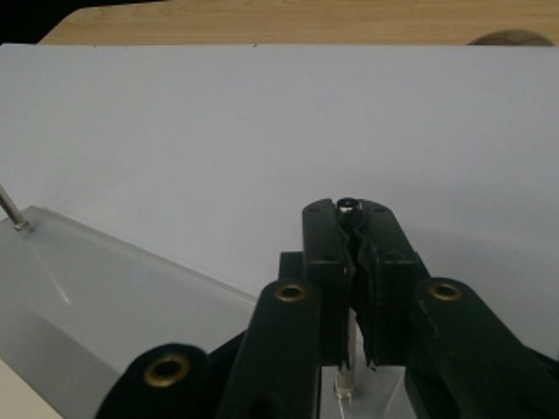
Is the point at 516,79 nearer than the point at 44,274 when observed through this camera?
Yes

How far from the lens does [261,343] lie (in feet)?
0.191

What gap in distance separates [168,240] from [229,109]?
90 mm

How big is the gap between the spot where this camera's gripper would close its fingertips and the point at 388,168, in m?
0.067

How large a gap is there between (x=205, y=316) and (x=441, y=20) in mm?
227

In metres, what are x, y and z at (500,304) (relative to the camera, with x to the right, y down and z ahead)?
(0.072, 0.031, 0.118)

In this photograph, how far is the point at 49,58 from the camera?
396 mm

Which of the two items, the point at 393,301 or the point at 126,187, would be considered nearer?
the point at 393,301

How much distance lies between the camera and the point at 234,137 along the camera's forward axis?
8.61 inches

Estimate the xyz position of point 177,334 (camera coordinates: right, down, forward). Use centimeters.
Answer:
(-4.2, 5.2, 16.1)

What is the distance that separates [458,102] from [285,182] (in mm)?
89

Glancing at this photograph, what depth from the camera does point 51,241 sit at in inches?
9.07

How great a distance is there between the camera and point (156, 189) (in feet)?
0.721

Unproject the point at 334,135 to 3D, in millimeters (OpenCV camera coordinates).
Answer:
(28, -37, 189)

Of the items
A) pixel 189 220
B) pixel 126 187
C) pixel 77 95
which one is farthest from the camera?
pixel 77 95

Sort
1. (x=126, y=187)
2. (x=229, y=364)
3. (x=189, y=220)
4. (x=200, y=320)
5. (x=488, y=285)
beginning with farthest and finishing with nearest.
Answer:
(x=126, y=187)
(x=189, y=220)
(x=200, y=320)
(x=488, y=285)
(x=229, y=364)

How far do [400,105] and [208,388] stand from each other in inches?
6.47

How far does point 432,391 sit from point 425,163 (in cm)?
11.6

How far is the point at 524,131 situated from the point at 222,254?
140 mm

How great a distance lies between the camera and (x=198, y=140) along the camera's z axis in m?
0.230

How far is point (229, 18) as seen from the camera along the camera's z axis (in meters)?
0.343

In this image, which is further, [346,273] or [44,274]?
[44,274]

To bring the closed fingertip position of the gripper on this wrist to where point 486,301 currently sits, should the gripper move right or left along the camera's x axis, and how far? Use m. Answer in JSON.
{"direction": "right", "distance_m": 0.051}

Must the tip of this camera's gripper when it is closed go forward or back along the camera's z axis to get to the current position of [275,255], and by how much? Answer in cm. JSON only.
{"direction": "forward", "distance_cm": 5.2}

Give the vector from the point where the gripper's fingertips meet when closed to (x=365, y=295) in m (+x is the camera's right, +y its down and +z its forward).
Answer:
(0.001, 0.012, -0.030)

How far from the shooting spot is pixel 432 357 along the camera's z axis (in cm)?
5.8

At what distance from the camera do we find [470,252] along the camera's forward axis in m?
0.131
